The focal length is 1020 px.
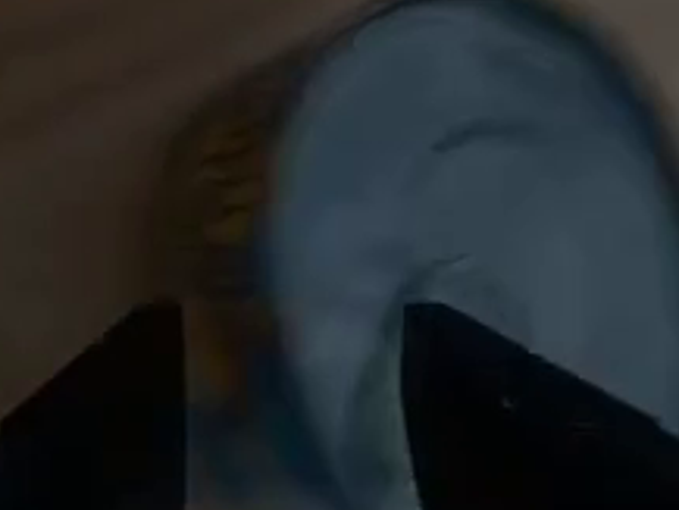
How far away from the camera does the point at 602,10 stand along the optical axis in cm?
21.9

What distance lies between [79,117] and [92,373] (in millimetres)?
66

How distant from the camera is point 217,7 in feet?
0.516

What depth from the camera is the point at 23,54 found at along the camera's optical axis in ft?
0.445

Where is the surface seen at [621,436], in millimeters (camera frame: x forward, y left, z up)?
(78, -20, -13)

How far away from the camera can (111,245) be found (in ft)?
0.461

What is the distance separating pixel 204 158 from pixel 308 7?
0.117 ft

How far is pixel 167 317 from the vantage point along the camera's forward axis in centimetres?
9.9

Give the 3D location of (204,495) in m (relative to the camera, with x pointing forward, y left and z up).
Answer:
(0.145, 0.019, -0.034)

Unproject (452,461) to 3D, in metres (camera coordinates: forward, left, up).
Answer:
(0.092, -0.009, -0.018)

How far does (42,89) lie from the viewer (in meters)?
0.137

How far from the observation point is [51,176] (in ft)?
0.447

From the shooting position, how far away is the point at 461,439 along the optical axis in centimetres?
8.9

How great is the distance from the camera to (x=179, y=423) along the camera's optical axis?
99mm
